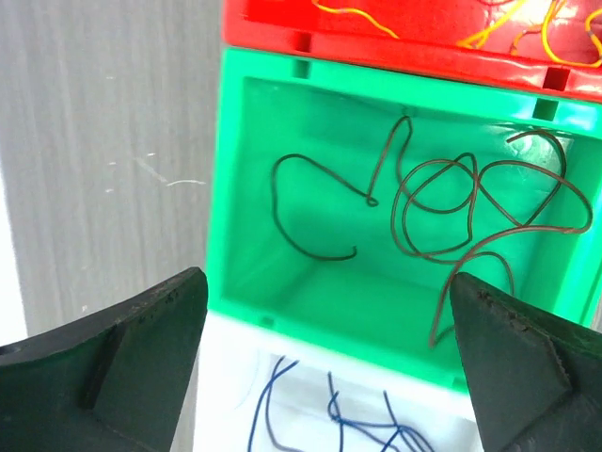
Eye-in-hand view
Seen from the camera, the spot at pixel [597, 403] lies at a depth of 6 cm.
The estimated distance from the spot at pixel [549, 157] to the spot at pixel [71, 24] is 31 cm.
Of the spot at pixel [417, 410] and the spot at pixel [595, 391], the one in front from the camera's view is the spot at pixel [595, 391].
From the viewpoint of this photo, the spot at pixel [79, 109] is 30 cm away.
